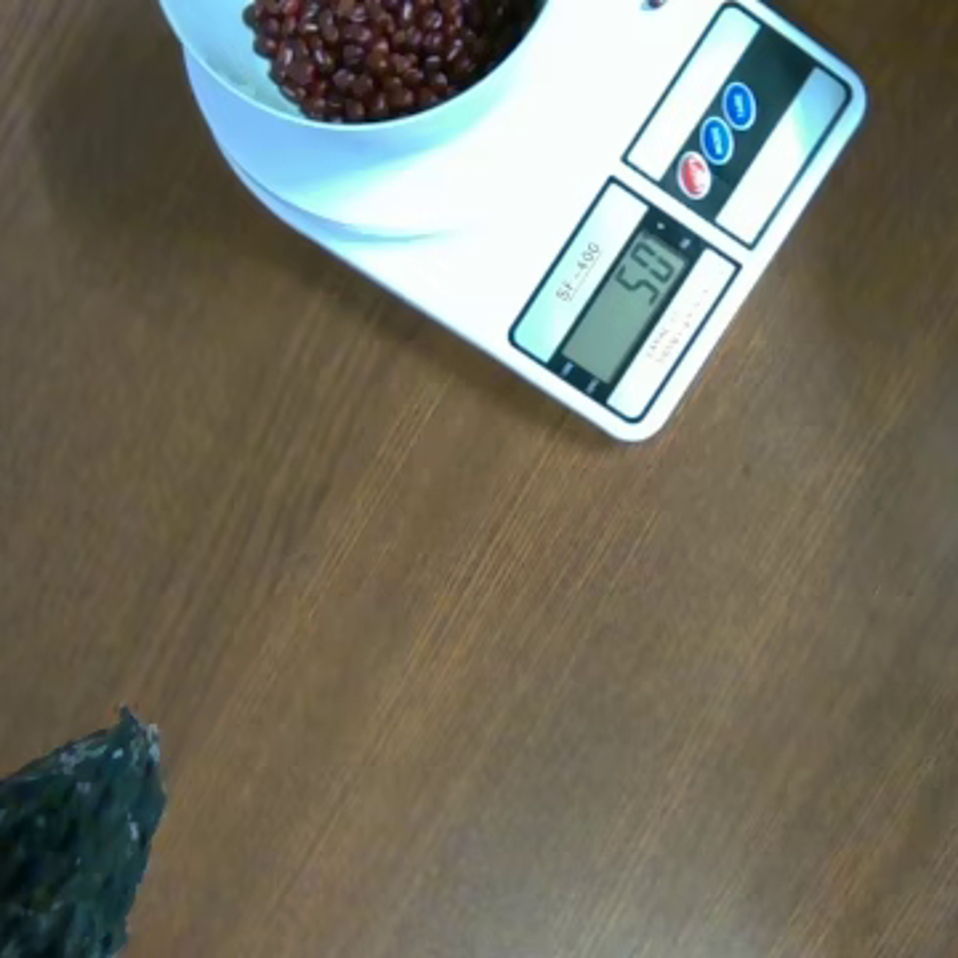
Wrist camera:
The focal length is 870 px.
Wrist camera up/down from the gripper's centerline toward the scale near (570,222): Up.
